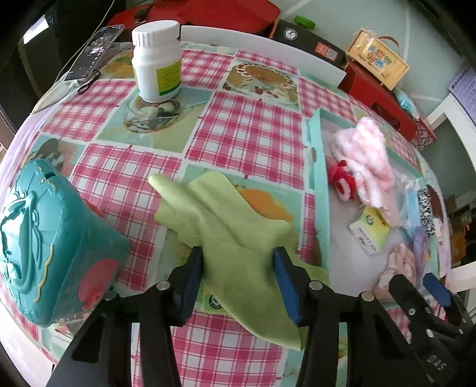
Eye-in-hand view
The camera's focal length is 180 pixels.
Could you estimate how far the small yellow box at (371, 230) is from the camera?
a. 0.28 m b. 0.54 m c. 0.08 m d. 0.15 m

d. 0.15 m

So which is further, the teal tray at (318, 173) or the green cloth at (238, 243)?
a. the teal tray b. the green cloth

a. the teal tray

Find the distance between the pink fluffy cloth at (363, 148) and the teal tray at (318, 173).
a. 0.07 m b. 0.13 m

a. 0.07 m

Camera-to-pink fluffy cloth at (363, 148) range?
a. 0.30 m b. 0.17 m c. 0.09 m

b. 0.17 m

